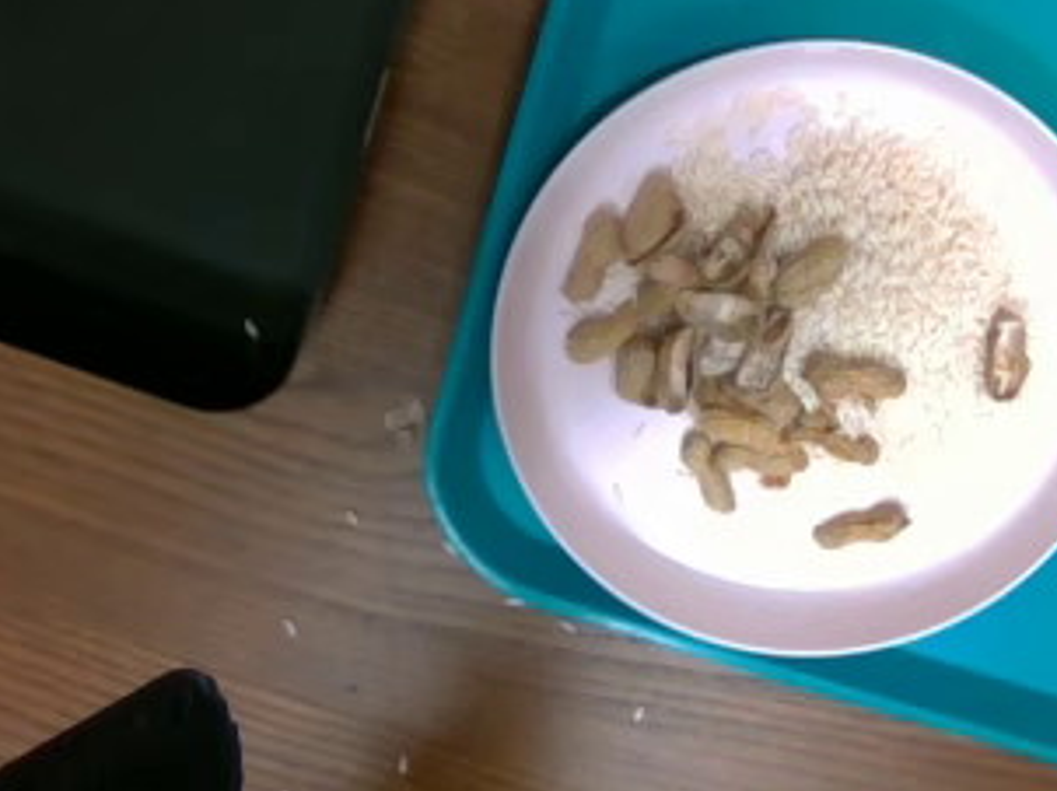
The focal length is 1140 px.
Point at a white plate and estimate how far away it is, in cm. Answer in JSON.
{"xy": [729, 575], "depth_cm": 36.4}
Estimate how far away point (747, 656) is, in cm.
36.6
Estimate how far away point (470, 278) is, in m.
0.334
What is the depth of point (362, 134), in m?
0.330
